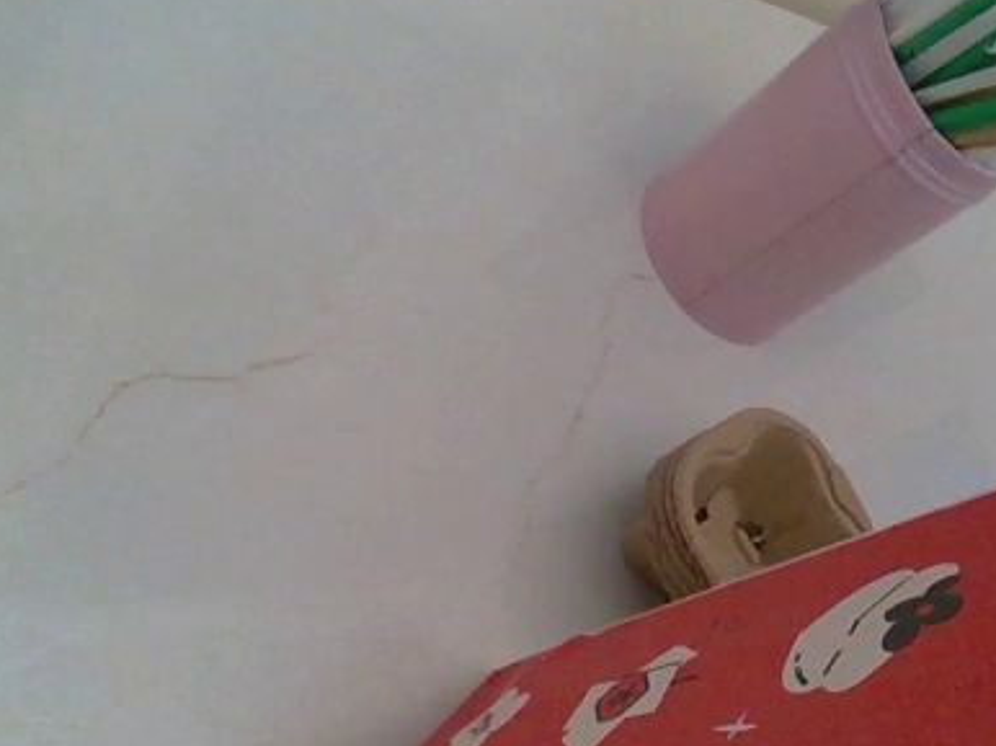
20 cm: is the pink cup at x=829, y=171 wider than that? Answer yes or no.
No

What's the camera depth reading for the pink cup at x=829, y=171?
43.8 cm

